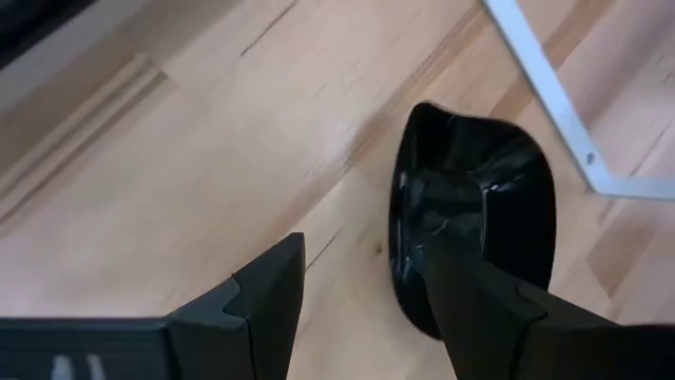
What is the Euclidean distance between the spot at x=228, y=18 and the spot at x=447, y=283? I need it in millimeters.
102
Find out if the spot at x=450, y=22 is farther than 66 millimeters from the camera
yes
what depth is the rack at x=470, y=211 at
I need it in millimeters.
135
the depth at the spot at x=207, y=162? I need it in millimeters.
108
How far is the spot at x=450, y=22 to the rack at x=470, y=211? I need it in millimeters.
76
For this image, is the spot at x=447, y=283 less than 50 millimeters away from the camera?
no
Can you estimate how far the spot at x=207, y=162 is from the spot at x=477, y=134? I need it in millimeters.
98
